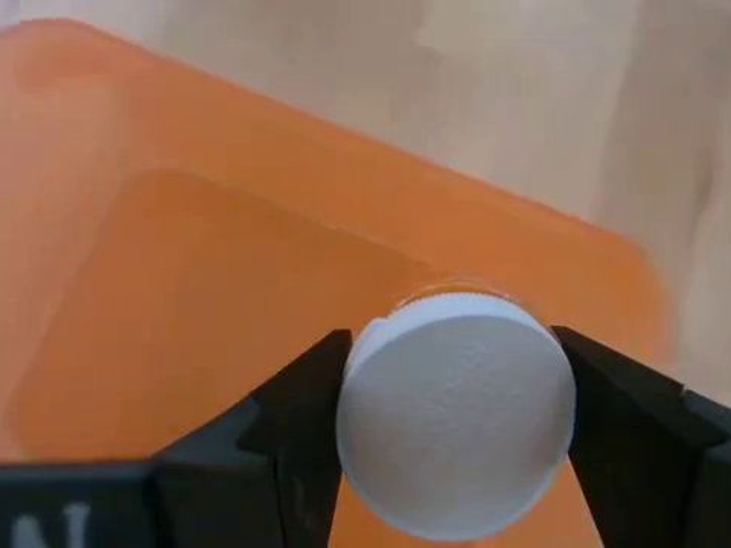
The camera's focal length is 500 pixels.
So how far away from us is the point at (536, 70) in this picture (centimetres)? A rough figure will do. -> about 21cm
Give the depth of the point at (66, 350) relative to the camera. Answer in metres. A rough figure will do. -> about 0.17m
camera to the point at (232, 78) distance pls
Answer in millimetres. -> about 198mm
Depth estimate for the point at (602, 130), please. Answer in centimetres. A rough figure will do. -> about 21cm
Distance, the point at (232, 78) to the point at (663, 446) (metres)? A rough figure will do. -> about 0.19m
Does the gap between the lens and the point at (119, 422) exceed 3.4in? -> yes
